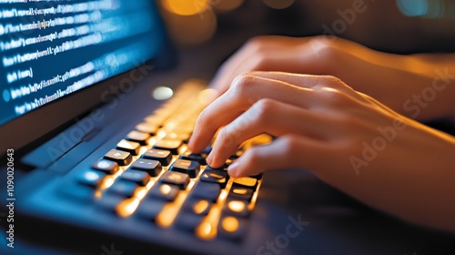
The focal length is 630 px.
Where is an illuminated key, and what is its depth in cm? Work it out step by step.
Pixel: (158, 156)
Endpoints: (144, 153), (171, 158)
Size in pixels = √((171 - 144)² + (158 - 153)²) = 27 px
Real size ≈ 1.9 cm
Depth = focal length · real size / size in pixels = 630 · 1.9 / 27 = 44.3 cm
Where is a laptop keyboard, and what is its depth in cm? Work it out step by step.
Pixel: (173, 176)
Endpoints: (106, 152), (253, 207)
Size in pixels = √((253 - 106)² + (207 - 152)²) = 157 px
Real size ≈ 10.0 cm
Depth = focal length · real size / size in pixels = 630 · 10.0 / 157 = 40.1 cm
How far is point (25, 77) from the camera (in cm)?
42.0
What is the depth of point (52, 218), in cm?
37.1
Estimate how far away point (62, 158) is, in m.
0.434
